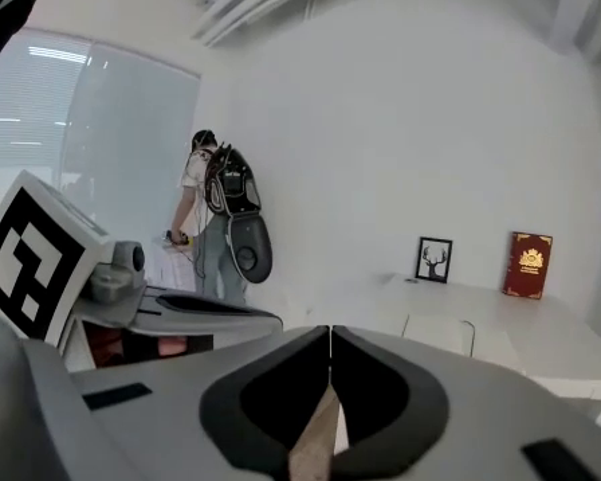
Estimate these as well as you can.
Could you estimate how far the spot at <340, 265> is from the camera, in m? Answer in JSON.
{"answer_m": 1.136}
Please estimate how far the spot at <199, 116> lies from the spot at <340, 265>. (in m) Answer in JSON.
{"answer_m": 1.965}
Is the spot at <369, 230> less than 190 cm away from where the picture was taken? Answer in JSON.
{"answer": true}
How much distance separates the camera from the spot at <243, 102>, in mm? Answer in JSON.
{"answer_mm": 1622}
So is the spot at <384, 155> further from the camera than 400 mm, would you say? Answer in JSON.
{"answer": true}
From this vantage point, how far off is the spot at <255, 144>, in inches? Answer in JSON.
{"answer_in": 60.2}
